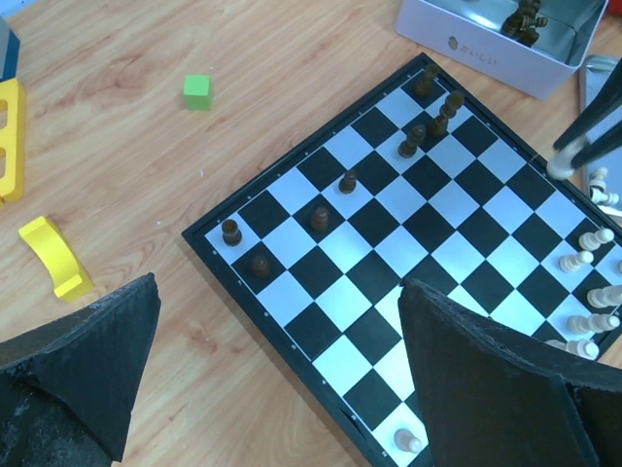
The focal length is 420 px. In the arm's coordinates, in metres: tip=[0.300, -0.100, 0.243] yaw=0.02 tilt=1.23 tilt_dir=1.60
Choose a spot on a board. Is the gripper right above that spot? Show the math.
Board: at (456, 218)
Where the gripper would land: (281, 344)
Gap right in the image ≈ 0.160 m
Gap up in the image ≈ 0.114 m
Image right, in the arm's axes = (cos(yaw), sin(yaw)) = (cos(0.02), sin(0.02)) = (1.000, 0.020)
Image up, in the arm's axes = (-sin(yaw), cos(yaw)) = (-0.020, 1.000)
Move = gap right * image right + gap up * image up = 0.160 * (1.000, 0.020) + 0.114 * (-0.020, 1.000) = (0.158, 0.117) m
New position = tip + move = (0.300, -0.100) + (0.158, 0.117) = (0.458, 0.017) m
Length of the move = sqrt(0.158^2 + 0.117^2) = 0.197 m
Lined up (within 0.02 m)? 0.197 >= 0.02, so no
